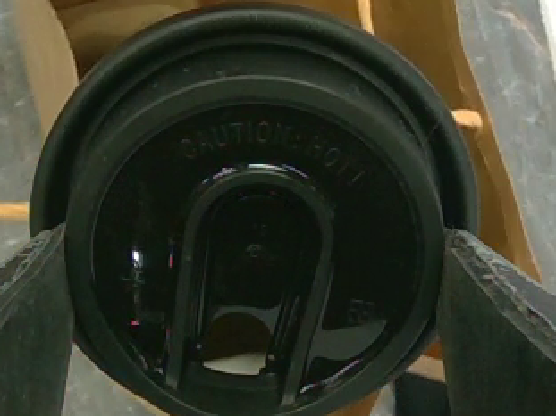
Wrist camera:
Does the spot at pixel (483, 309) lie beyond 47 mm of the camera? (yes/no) yes
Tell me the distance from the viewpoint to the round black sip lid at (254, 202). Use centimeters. Close to 14.2 cm.
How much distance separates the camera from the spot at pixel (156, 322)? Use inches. 5.8 in from the camera.
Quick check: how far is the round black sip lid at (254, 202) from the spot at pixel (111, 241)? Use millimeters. Roughly 27 mm in a straight line.
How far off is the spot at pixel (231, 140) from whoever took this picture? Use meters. The depth is 0.136 m.
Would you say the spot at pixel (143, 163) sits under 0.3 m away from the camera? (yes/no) yes
